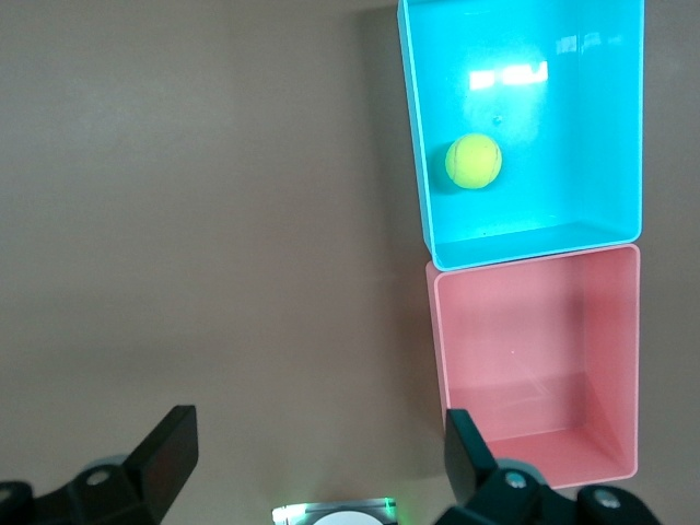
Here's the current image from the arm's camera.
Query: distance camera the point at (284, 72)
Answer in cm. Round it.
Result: 52 centimetres
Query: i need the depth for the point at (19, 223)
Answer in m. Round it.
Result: 0.55 metres
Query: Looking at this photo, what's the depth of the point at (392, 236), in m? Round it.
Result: 0.57 metres
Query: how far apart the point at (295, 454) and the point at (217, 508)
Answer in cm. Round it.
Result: 16 centimetres
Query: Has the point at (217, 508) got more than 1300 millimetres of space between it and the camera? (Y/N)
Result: N
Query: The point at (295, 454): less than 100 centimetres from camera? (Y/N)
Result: Y
